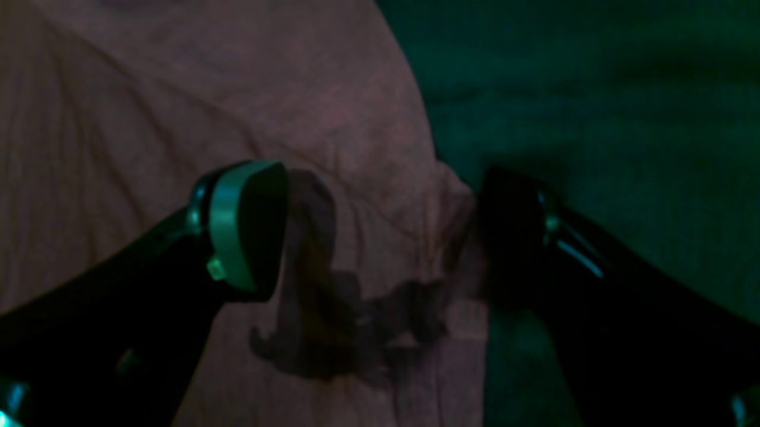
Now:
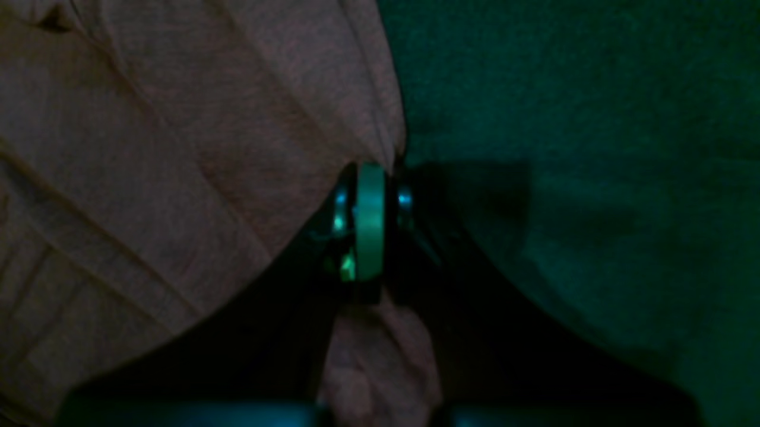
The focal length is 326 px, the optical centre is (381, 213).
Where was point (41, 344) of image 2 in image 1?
out of view
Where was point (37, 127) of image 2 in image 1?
out of view
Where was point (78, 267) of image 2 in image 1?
out of view
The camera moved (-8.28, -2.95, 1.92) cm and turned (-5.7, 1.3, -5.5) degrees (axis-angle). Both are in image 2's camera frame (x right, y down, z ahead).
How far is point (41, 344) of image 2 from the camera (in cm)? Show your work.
Same point in image 1: out of view, so can't triangulate
Depth by eye ≈ 16.5 cm
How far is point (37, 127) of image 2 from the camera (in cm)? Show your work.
Same point in image 1: out of view, so can't triangulate
Depth by eye ≈ 13.9 cm
